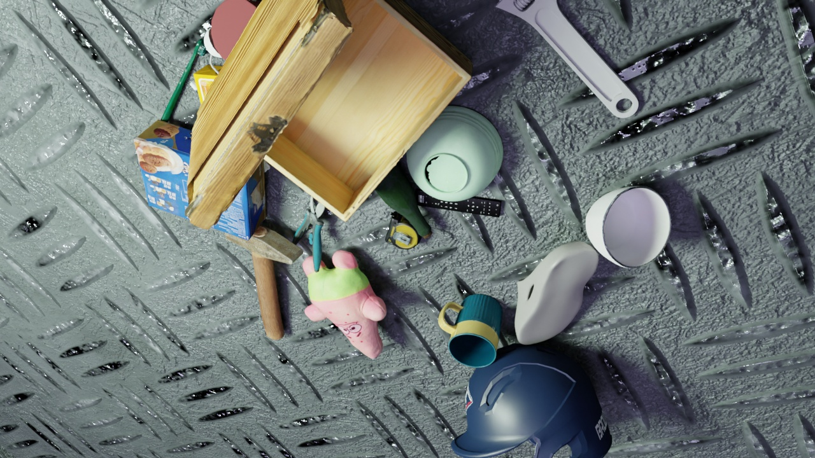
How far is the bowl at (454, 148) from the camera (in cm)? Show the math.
Edge pixels: (488, 120), (424, 192)
Real span across the line of sight ~ 14.4 cm
Apparent span = sqrt((488 - 424)**2 + (192 - 120)**2) = 96 px
Focal length ~ 580 px
Depth = focal length * real span / apparent span = 580 * 14.4 / 96 = 87.0 cm
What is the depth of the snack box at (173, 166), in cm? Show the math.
Edge pixels: (136, 154), (265, 199)
Real span across the line of sight ~ 23.9 cm
Apparent span = sqrt((265 - 136)**2 + (199 - 154)**2) = 137 px
Depth = focal length * real span / apparent span = 580 * 23.9 / 137 = 101.2 cm
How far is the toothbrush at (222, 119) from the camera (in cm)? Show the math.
Edge pixels: (241, 75), (194, 176)
Real span across the line of sight ~ 18.7 cm
Apparent span = sqrt((241 - 194)**2 + (176 - 75)**2) = 111 px
Depth = focal length * real span / apparent span = 580 * 18.7 / 111 = 97.7 cm
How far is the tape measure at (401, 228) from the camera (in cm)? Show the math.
Edge pixels: (388, 225), (419, 241)
Real span across the line of sight ~ 5.9 cm
Apparent span = sqrt((419 - 388)**2 + (241 - 225)**2) = 35 px
Depth = focal length * real span / apparent span = 580 * 5.9 / 35 = 97.8 cm
